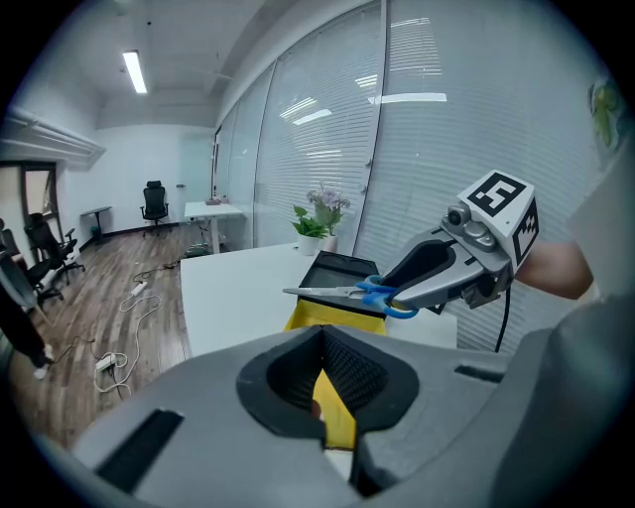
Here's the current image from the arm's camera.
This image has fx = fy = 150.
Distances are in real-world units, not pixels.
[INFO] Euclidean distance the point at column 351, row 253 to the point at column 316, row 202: 266 millimeters
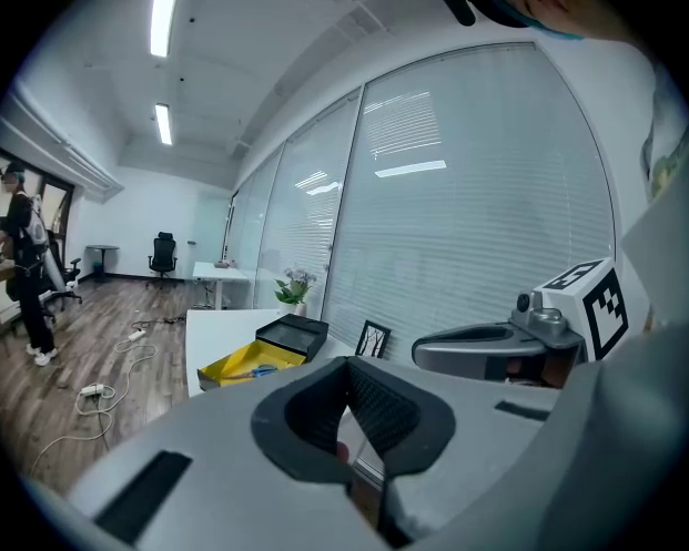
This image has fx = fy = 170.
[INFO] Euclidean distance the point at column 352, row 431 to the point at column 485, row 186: 790 millimeters
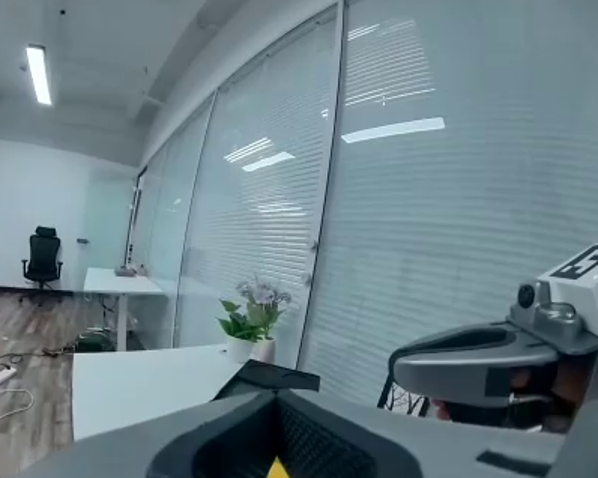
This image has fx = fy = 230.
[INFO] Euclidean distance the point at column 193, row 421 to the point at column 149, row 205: 3075 millimeters
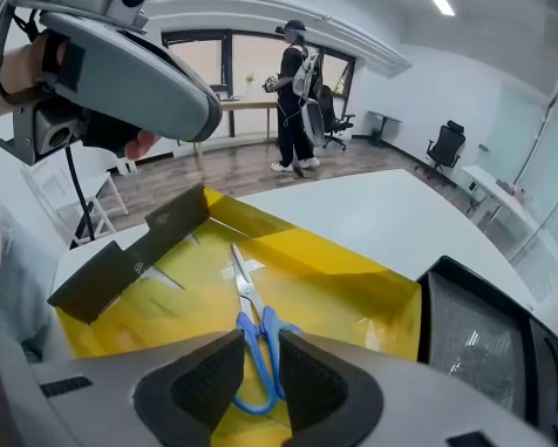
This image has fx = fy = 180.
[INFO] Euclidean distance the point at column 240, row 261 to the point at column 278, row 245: 44 millimeters
